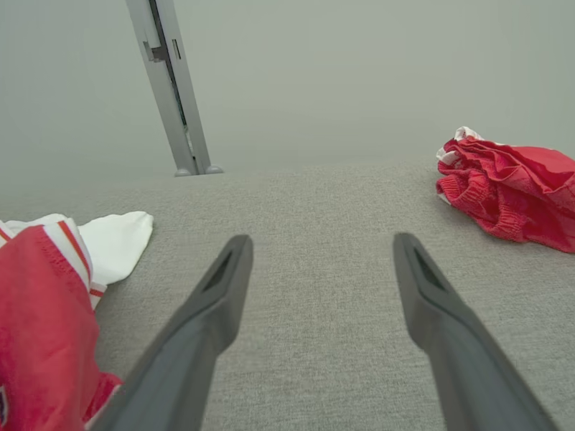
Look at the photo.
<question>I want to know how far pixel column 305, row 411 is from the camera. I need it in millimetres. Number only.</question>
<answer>184</answer>
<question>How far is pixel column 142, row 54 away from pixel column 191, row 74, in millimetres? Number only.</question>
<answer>94</answer>
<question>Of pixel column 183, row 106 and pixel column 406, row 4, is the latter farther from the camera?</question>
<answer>no</answer>
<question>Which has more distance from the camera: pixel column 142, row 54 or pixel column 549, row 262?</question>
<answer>pixel column 142, row 54</answer>
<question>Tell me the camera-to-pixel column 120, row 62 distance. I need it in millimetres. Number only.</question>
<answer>698</answer>
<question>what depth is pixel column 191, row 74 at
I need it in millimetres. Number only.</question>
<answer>712</answer>
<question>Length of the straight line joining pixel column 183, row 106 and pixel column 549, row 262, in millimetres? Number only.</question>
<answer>693</answer>
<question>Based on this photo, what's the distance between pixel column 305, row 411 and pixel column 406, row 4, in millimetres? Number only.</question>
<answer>711</answer>
